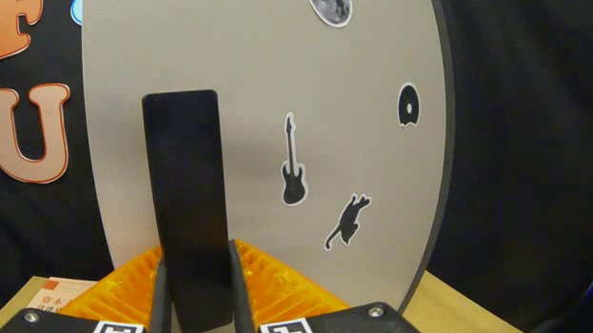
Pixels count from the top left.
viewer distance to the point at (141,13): 129 mm
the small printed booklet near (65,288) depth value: 496 mm
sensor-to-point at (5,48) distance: 491 mm
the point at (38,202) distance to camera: 625 mm
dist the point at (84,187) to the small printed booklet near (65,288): 311 mm
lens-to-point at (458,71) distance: 1049 mm
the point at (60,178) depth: 631 mm
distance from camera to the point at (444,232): 1190 mm
